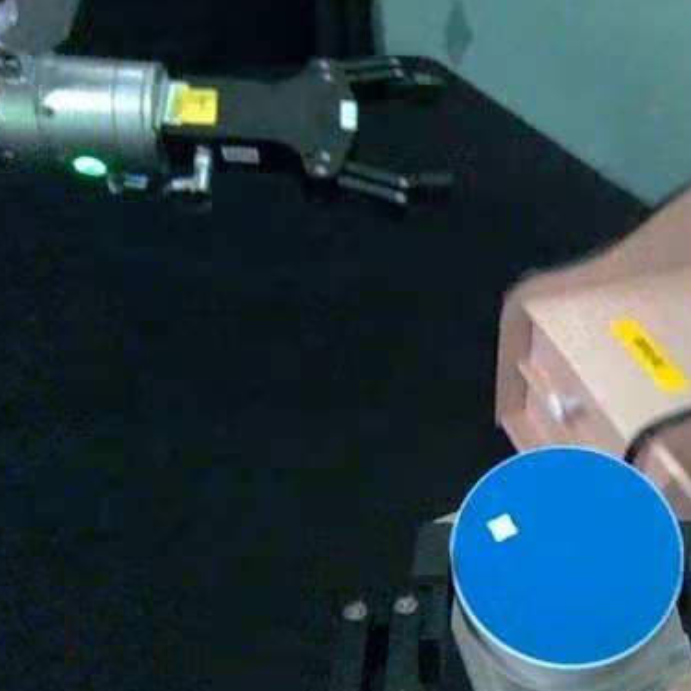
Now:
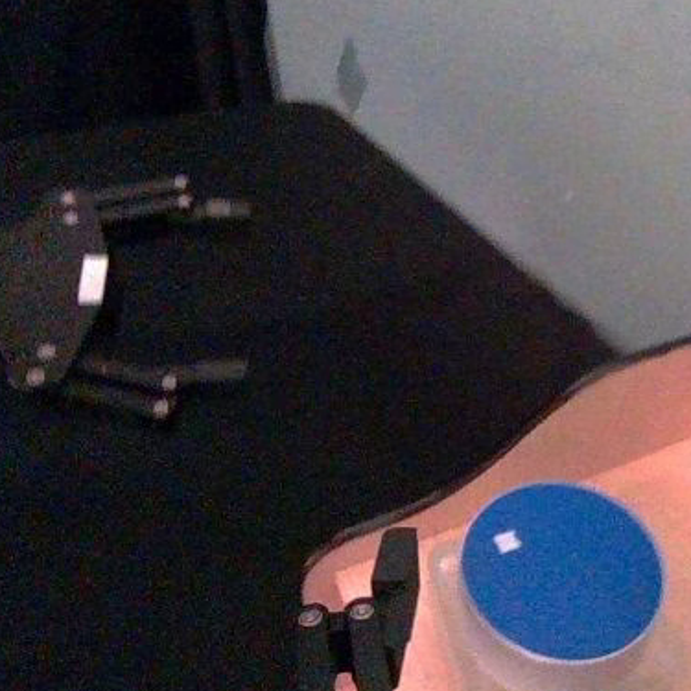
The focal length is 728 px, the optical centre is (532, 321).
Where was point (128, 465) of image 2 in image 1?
[330, 294]
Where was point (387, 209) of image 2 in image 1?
[494, 134]
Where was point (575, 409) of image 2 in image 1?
[682, 206]
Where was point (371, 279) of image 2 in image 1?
[488, 182]
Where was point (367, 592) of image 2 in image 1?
[546, 318]
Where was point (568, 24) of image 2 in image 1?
out of view
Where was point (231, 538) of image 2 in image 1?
[414, 339]
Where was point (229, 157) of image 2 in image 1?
hidden
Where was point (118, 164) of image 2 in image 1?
hidden
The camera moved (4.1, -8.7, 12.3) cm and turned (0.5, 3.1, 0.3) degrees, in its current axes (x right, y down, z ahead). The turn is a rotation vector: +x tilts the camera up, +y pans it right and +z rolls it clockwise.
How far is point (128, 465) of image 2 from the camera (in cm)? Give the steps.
In image 1: (330, 294)
Lens distortion: small
With the camera's turn undone = (330, 294) rotated by (-0.5, -3.1, -0.3) degrees = (287, 301)
Disparity in y = 301 - 465 = -164 px
Pixels from centre = 301 - 321 = -20 px
Depth = (focal length * move down - pixels from centre * move ahead) / disparity = (728 * (-8.7) - (-20) * 12.3) / (-164) = (-6333.6 - (-246)) / (-164) = -6087.6 / (-164) = 37.1 cm
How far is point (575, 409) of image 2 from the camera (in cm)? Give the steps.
In image 1: (682, 206)
Lens distortion: small
With the camera's turn undone = (682, 206) rotated by (-0.5, -3.1, -0.3) degrees = (641, 213)
Disparity in y = 213 - 409 = -196 px
Pixels from centre = 213 - 321 = -108 px
Depth = (focal length * move down - pixels from centre * move ahead) / disparity = (728 * (-8.7) - (-108) * 12.3) / (-196) = (-6333.6 - (-1328.4)) / (-196) = -5005.2 / (-196) = 25.5 cm
